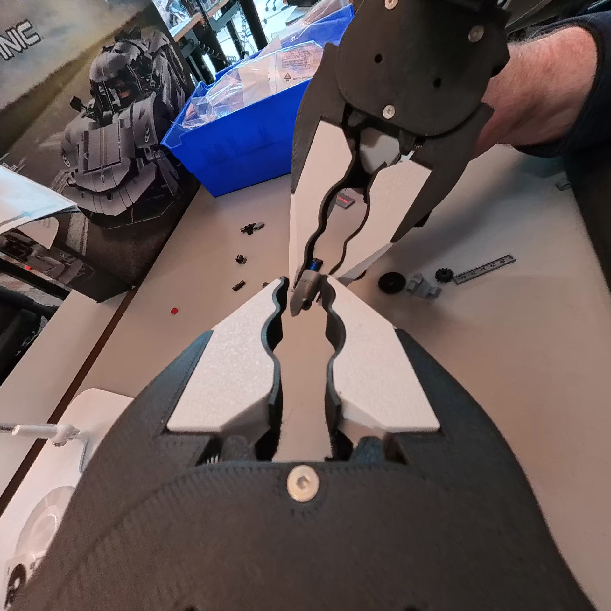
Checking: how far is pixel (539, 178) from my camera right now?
24.2 centimetres
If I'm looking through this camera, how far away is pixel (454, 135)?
12.7 centimetres
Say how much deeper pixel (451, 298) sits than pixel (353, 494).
16.6 centimetres
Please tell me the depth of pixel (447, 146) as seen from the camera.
12.9 centimetres
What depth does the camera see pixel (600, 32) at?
15.9 centimetres
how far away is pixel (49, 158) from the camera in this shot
29.2 centimetres
